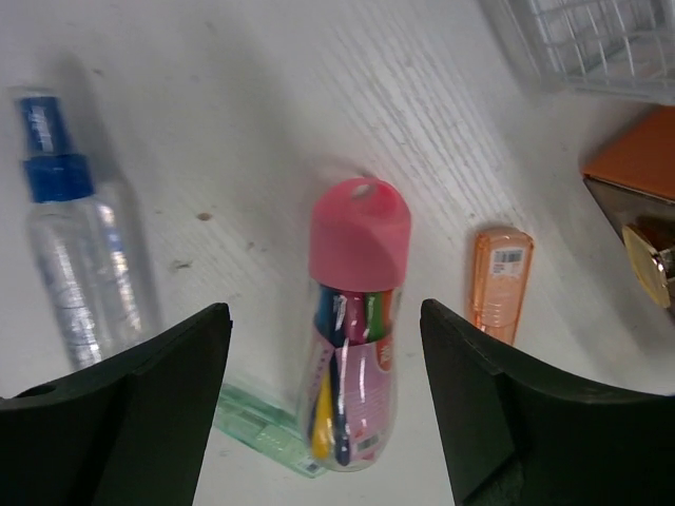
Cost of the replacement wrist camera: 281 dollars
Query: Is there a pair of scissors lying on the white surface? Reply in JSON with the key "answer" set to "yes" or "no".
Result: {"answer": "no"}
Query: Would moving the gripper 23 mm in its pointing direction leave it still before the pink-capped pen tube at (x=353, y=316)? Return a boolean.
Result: false
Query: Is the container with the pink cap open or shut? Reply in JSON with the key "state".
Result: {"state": "shut"}
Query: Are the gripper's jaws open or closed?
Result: They are open.
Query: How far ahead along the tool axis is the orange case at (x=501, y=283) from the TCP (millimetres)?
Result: around 38 mm
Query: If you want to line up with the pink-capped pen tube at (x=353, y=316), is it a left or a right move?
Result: right
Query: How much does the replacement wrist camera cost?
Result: The replacement wrist camera costs 281 dollars.
